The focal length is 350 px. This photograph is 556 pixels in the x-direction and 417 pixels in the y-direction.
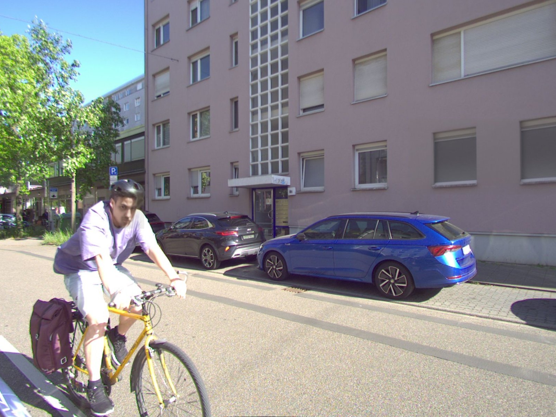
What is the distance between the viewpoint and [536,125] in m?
8.52

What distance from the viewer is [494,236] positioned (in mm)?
8913

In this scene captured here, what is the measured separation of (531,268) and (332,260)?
190 inches

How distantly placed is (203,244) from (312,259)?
141 inches

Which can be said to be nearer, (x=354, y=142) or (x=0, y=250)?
(x=354, y=142)

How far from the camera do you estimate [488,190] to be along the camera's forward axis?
8975 mm

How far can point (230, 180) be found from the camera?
600 inches

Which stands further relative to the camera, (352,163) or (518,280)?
(352,163)

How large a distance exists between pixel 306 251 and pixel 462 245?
2.83 m

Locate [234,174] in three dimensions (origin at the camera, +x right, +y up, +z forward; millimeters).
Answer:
(-1938, 1452, 15408)

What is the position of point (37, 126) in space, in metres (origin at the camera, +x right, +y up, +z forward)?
(-12.29, 4.08, 17.29)

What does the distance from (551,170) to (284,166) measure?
8106mm

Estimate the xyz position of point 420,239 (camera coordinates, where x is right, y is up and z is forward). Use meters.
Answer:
(2.41, -0.51, 5.96)

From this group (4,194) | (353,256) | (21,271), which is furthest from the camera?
(4,194)

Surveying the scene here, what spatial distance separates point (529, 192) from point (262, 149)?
8926mm

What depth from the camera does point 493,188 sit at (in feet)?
29.2

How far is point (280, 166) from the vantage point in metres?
13.4

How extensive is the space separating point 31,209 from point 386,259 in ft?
154

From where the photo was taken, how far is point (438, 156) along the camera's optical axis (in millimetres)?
10008

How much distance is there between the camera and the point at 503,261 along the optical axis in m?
8.82

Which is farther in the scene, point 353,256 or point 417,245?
point 353,256

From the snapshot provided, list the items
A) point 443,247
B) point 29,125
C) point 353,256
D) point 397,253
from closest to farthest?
point 443,247
point 397,253
point 353,256
point 29,125

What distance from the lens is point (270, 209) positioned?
1556 centimetres
